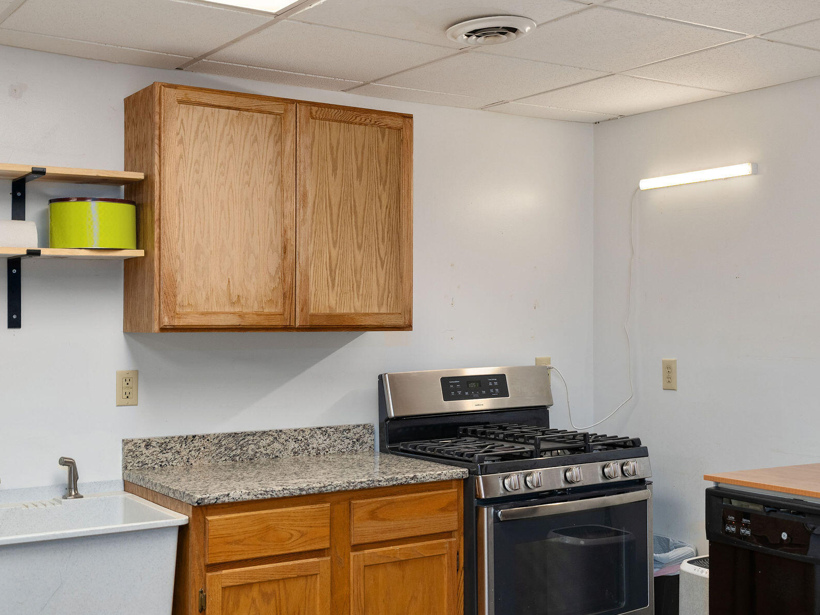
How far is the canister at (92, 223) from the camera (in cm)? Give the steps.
Endpoints: (49, 223), (136, 223)
True span ≈ 26.9 cm
Span in pixels = 136 - 49 = 87 px
Focal length ≈ 1030 px
Distance from the camera = focal length × true span / span in pixels = 1030 × 26.9 / 87 = 318.5 cm
